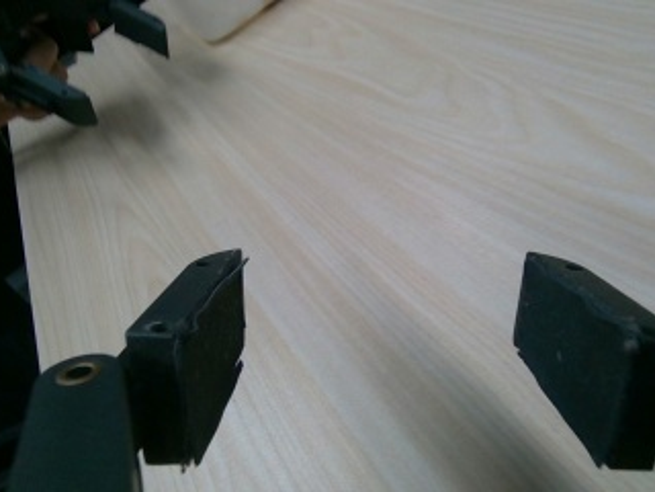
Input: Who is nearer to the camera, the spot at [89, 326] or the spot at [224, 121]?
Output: spot at [89, 326]
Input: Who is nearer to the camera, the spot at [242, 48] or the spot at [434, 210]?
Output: spot at [434, 210]
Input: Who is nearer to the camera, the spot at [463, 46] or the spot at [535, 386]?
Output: spot at [535, 386]
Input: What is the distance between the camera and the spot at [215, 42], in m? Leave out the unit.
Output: 0.381
